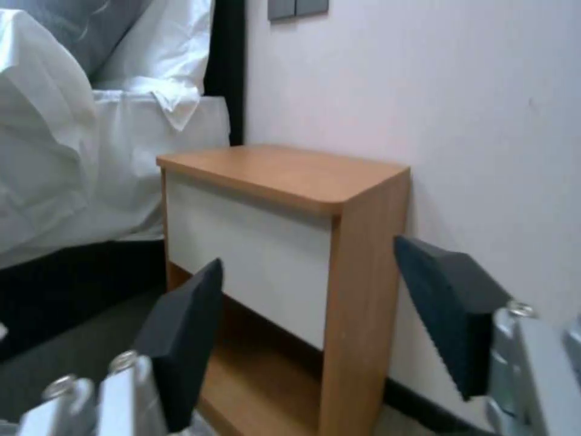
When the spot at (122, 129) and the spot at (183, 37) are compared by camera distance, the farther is the spot at (183, 37).
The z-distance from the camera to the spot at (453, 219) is 22.4 inches.
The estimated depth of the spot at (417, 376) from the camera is 26.3 inches.
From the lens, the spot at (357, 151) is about 26.2 inches away.
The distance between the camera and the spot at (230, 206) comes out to 18.0 inches.
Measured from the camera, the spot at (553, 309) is 19.6 inches away.
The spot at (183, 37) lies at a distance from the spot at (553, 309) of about 33.8 inches.
